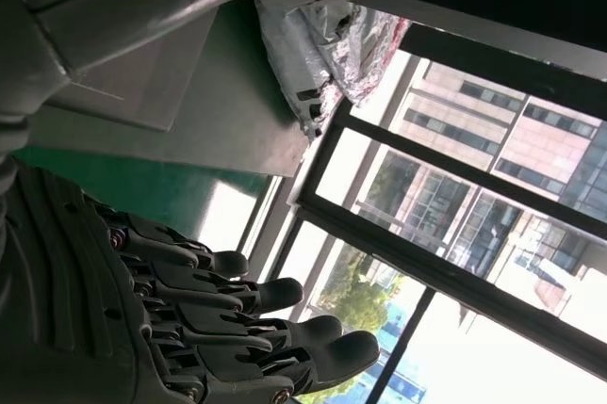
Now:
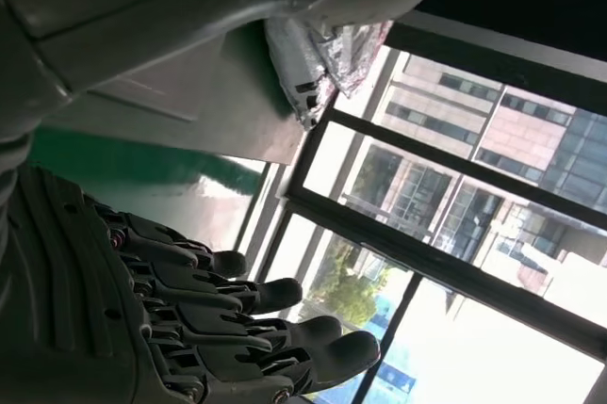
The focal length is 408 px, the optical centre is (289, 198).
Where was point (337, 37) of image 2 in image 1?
[342, 38]
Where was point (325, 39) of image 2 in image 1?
[328, 40]
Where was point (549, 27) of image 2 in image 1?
[602, 30]
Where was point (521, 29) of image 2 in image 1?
[565, 32]
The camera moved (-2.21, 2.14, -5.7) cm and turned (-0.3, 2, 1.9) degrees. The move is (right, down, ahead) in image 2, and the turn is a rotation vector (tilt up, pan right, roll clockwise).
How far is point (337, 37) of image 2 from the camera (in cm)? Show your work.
Match in image 1: (342, 38)
Lens distortion: small
Without the rotation = (342, 38) rotated by (0.3, -2, -1.9) degrees = (322, 35)
Parallax in x = 322 − 337 = -15 px
Pixels from centre = 322 − 289 = 33 px
Depth = (focal length × move right − pixels from centre × move ahead) ÷ parallax = (408 × (-2.21) − 33 × (-5.7)) ÷ (-15) = (-901.68 − (-188.1)) ÷ (-15) = -713.58 ÷ (-15) = 47.6 cm
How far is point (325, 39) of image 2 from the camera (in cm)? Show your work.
Match in image 1: (328, 40)
Lens distortion: small
Without the rotation = (328, 40) rotated by (0.3, -2, -1.9) degrees = (308, 37)
Parallax in x = 308 − 325 = -17 px
Pixels from centre = 308 − 289 = 19 px
Depth = (focal length × move right − pixels from centre × move ahead) ÷ parallax = (408 × (-2.21) − 19 × (-5.7)) ÷ (-17) = (-901.68 − (-108.3)) ÷ (-17) = -793.38 ÷ (-17) = 46.7 cm
